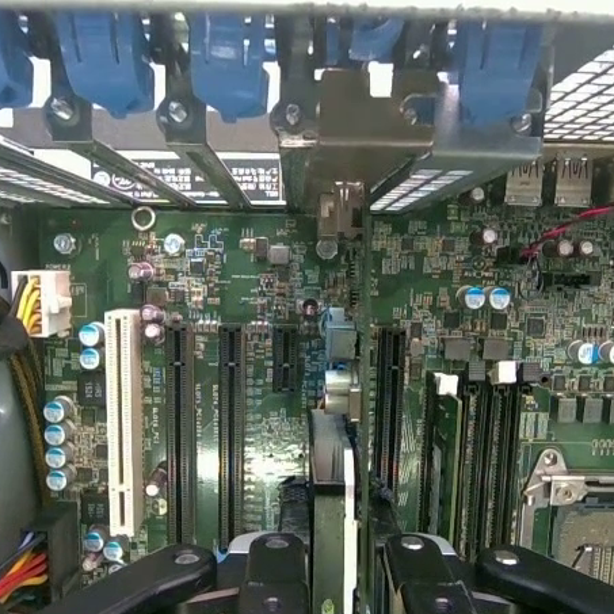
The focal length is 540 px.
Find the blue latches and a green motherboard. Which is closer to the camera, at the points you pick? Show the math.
Blue latches: at (102, 54), depth ≈ 7.9 cm
Green motherboard: at (251, 292), depth ≈ 20.7 cm
Depths: 7.9 < 20.7
Closer to the camera: blue latches
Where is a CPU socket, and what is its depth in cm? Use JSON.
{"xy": [610, 522], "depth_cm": 21.8}
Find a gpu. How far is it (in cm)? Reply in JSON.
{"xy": [332, 488], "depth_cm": 13.0}
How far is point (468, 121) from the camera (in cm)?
9.3
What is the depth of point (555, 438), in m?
0.21
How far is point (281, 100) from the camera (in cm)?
9.4
